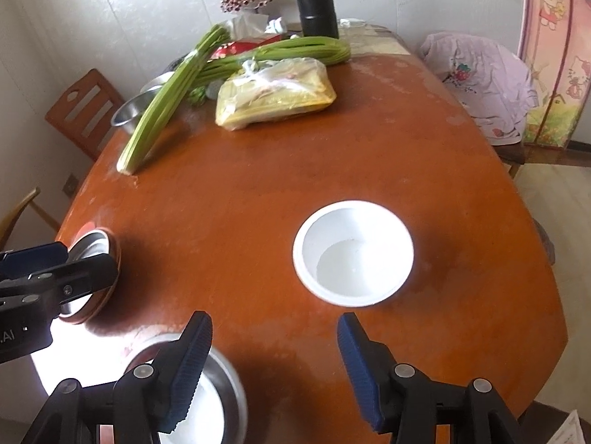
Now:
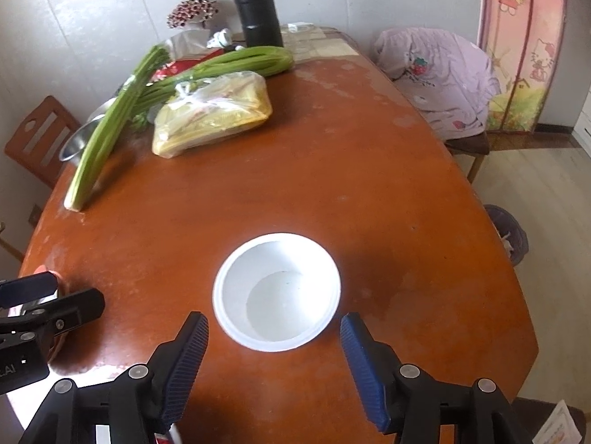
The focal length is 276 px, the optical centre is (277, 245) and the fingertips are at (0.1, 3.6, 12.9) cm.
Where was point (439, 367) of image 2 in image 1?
[486, 340]
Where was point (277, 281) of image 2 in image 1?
[347, 248]
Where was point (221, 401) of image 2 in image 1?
[284, 362]
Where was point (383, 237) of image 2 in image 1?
[441, 218]
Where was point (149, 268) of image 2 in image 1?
[211, 230]
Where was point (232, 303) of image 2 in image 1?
[308, 262]
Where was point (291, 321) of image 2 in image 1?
[359, 286]
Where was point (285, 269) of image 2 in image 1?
[355, 238]
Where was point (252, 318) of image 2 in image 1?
[322, 280]
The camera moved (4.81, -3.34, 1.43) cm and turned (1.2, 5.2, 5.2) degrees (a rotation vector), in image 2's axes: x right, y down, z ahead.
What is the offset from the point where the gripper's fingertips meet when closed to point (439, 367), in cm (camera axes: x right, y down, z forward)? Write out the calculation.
Same point in image 1: (486, 340)
Lens distortion: too large to triangulate
Estimated depth ≈ 21.1 cm
Right of the camera ≈ 15.5 cm
Down from the camera ≈ 11.6 cm
Offset = (right, down, depth) − fingertips = (15.5, 11.6, 21.1) − (0.1, 3.6, 12.9) = (15.4, 8.0, 8.2) cm
Would the fingertips close on that exact spot? no
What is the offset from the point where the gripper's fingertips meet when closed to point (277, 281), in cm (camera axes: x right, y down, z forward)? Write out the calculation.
Same point in image 1: (347, 248)
Lens distortion: small
Corrected for the turn = (347, 248) rotated by (-1.2, -5.2, -5.2) degrees = (321, 249)
Disparity in x = 321 − 277 = 44 px
Pixels from centre = 321 − 277 = 44 px
Depth = (focal length × move right − pixels from centre × move ahead) ÷ disparity = (276 × 4.81 − 44 × 1.43) ÷ 44 = (1327.56 − 62.92) ÷ 44 = 1264.64 ÷ 44 = 28.7 cm
Right of the camera = (x − centre x) × depth ÷ focal length = (277 − 277) × 28.7 ÷ 276 = 0.0 cm
Down from the camera = (y − centre y) × depth ÷ focal length = (281 − 245) × 28.7 ÷ 276 = 3.7 cm
Offset = (right, down, depth) − fingertips = (0.0, 3.7, 28.7) − (0.1, 3.6, 12.9) = (-0.1, 0.1, 15.8) cm
Would the fingertips close on that exact spot? no
